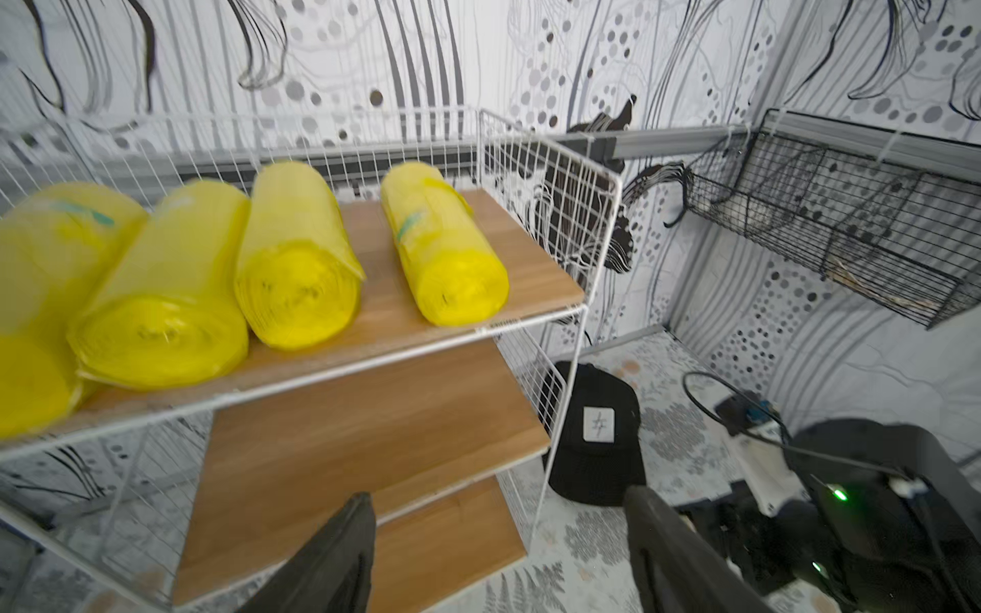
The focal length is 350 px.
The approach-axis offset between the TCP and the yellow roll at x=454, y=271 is 9.8 cm.
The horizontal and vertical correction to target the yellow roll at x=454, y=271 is 2.1 cm left and 2.6 cm up.
